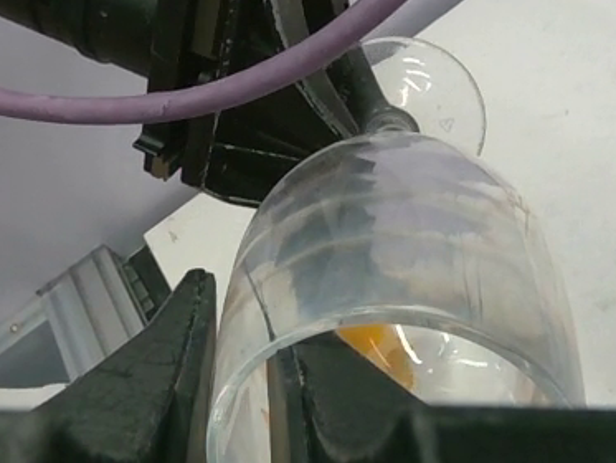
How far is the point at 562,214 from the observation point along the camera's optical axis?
0.61 meters

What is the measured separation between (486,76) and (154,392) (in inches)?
26.85

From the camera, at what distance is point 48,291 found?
2.511 ft

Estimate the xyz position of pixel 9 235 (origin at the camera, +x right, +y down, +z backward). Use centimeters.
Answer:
(-30.1, 0.4, -70.2)

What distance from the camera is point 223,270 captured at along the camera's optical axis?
2.306ft

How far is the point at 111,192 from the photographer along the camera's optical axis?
732 millimetres

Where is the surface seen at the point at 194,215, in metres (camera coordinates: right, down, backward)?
(-0.122, -0.017, -0.758)

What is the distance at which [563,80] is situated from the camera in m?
0.68

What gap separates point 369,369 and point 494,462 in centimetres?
6.3

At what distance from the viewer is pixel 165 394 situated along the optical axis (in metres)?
0.08

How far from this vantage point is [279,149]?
26.0 cm

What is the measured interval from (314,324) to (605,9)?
0.70m

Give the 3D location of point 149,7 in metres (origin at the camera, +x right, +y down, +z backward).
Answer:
(-0.054, -0.076, -0.238)

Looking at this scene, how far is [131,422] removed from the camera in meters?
0.07

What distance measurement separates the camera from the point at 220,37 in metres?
0.23

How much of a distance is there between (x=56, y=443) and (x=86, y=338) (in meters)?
0.71

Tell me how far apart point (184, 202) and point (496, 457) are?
77.1 centimetres

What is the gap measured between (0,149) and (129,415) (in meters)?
0.62
